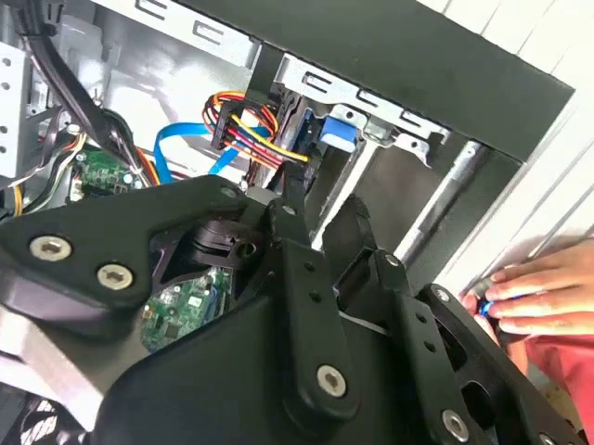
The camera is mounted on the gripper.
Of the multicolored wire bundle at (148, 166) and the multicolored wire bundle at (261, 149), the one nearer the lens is the multicolored wire bundle at (261, 149).
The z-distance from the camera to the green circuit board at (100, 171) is 0.33 m.
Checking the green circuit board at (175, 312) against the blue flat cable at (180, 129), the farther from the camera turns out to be the green circuit board.
